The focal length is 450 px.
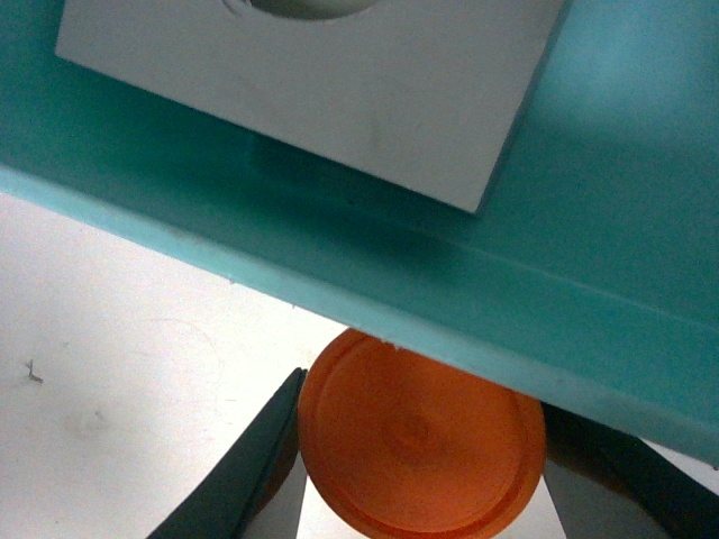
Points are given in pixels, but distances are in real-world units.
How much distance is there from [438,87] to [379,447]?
65mm

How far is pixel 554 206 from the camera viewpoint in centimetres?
14.5

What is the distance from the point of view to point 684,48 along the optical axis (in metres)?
0.132

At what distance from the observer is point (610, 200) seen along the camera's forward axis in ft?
0.463

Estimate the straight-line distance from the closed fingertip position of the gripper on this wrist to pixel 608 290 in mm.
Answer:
86

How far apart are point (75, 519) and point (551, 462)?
223mm

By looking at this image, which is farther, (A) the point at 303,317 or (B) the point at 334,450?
(A) the point at 303,317

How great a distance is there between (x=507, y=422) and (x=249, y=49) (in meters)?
0.082

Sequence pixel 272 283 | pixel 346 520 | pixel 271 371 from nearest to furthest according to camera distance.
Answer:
pixel 272 283 < pixel 346 520 < pixel 271 371

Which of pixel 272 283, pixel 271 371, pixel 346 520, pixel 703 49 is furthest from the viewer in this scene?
pixel 271 371

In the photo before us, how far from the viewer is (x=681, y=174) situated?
0.444ft

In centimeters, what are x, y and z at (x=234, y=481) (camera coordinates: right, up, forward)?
(-1.9, -3.1, 6.7)

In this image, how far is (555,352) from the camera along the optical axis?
0.215ft

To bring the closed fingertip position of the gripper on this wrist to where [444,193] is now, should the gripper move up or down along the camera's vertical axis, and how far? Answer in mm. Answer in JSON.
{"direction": "up", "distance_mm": 36}

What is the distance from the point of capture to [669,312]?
5.49 inches

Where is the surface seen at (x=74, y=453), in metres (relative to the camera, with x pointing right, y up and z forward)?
(-0.131, -0.082, 0.204)

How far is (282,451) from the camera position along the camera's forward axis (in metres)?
0.076

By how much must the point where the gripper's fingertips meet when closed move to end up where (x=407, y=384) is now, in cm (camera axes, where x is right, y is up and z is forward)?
(0.1, 0.2, -1.7)

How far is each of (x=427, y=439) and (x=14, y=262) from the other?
21.1 cm

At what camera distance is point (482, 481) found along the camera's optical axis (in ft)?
0.270

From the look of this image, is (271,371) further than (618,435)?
Yes

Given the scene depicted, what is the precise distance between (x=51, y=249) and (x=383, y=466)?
187 millimetres

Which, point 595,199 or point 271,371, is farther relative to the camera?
point 271,371

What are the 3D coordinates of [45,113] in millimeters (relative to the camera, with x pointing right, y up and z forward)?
(-65, 33, 91)

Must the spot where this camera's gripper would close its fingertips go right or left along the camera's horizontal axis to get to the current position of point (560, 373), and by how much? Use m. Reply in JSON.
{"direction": "right", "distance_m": 0.017}

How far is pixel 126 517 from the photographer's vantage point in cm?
20.0

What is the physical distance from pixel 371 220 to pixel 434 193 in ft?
0.274
